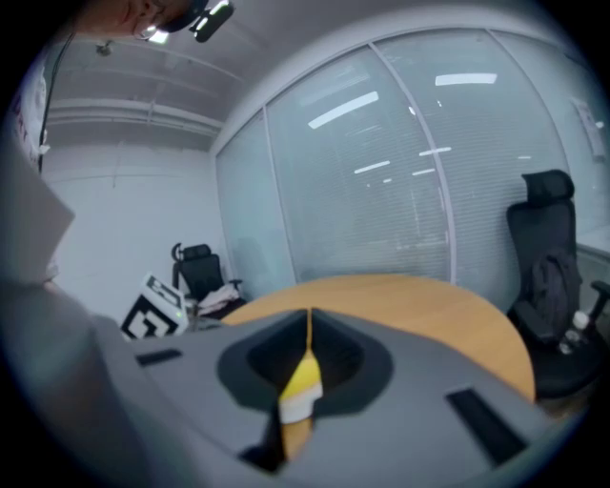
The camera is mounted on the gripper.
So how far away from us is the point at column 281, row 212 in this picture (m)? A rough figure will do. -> Seen from the camera, the point at column 281, row 212 lies at a depth of 1.13 m.
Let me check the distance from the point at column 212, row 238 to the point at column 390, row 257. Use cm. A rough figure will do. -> The Euclidean distance from the point at column 212, row 238 to the point at column 390, row 257 measures 199 cm.
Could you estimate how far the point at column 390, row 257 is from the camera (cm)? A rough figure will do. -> The camera is separated from the point at column 390, row 257 by 75 cm.
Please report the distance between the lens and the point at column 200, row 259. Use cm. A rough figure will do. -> The z-distance from the camera to the point at column 200, row 259 is 149 cm.
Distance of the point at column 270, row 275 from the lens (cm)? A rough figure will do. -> The distance between the lens and the point at column 270, row 275 is 135 cm.
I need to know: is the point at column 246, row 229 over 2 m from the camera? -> No.
